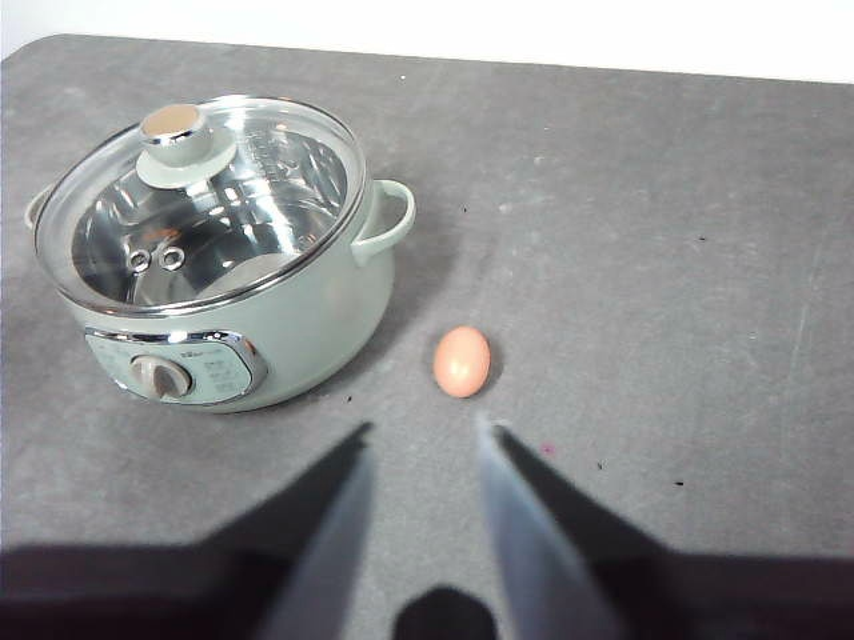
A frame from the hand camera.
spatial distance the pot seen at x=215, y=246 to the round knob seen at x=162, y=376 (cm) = 17.1
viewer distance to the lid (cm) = 50.5
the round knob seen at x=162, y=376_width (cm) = 3.7
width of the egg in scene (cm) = 4.1
